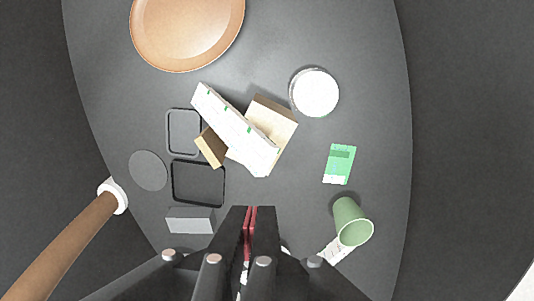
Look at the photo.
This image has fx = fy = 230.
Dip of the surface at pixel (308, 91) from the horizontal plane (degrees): 0
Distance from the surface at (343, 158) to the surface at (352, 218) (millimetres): 120
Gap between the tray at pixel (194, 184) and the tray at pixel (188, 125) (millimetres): 10
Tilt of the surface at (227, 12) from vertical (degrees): 89
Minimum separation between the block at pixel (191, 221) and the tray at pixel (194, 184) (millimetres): 6
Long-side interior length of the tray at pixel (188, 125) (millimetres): 84
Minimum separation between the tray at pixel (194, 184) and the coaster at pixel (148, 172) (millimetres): 12
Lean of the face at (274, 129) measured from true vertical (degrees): 90
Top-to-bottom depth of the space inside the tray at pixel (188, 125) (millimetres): 8
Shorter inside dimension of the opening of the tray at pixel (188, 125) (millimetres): 60
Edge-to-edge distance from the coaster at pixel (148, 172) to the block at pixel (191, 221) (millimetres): 51
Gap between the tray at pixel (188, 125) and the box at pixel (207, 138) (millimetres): 8
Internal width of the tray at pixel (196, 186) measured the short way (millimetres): 96
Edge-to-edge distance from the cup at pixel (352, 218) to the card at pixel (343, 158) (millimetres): 32
